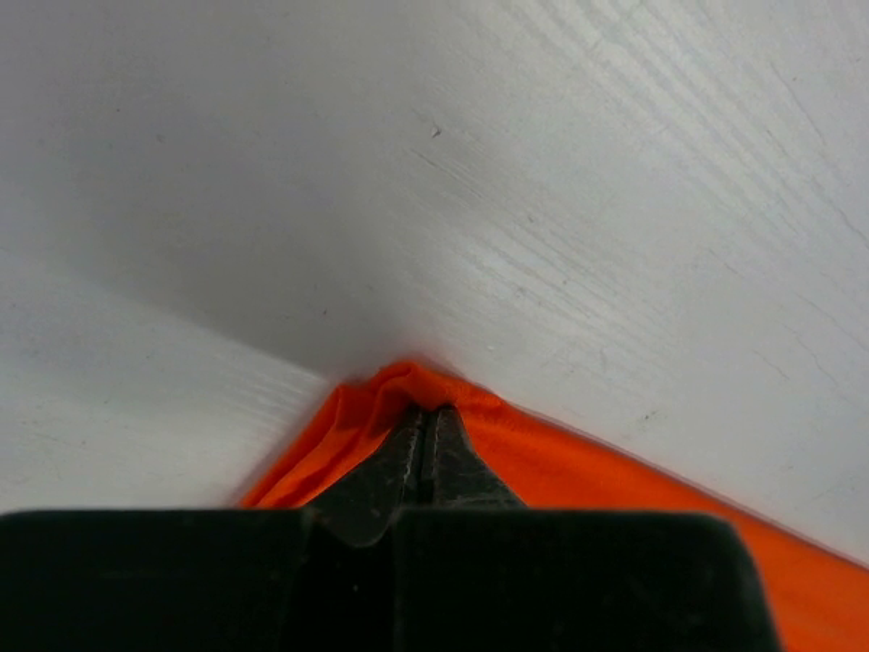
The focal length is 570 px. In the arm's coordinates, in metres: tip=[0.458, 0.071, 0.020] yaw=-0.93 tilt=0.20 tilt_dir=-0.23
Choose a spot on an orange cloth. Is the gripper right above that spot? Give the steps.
Orange cloth: at (850, 626)
Spot straight below the gripper: (430, 406)
Offset right in the image ≈ 0.243 m
Offset up in the image ≈ -0.233 m
Image right, in the arm's axes = (cos(yaw), sin(yaw)) = (cos(-0.93), sin(-0.93)) = (0.598, -0.802)
Image up, in the arm's axes = (-sin(yaw), cos(yaw)) = (0.802, 0.598)
Move = offset right × image right + offset up × image up = 0.243 × (0.598, -0.802) + (-0.233) × (0.802, 0.598) = (-0.042, -0.334) m
Goal = tip + move = (0.458, 0.071) + (-0.042, -0.334) = (0.416, -0.263) m
Length of the move = √((-0.042)² + (-0.334)²) = 0.337 m
Lined up (within 0.02 m)? 0.337 ≥ 0.02, so no
